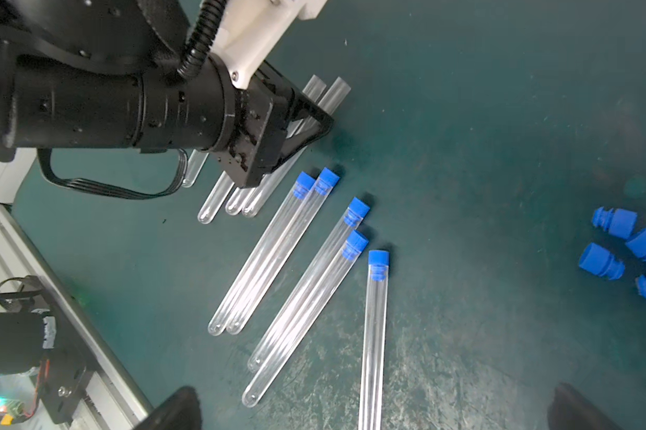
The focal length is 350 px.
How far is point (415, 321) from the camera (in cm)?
25.1
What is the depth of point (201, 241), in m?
0.36
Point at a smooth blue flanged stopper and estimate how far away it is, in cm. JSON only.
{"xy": [355, 242], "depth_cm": 27.6}
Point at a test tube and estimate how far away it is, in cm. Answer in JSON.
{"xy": [338, 269], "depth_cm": 28.5}
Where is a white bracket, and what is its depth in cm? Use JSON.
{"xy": [261, 10], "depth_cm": 20.5}
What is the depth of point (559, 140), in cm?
24.2
